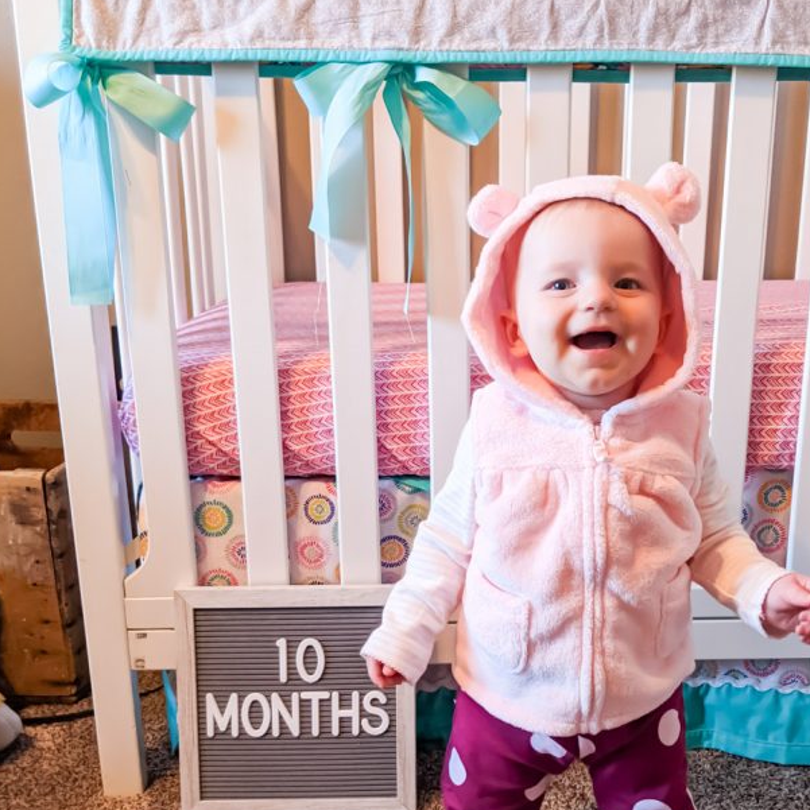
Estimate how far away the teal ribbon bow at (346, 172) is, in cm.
92.9
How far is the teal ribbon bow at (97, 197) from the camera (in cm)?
93.0
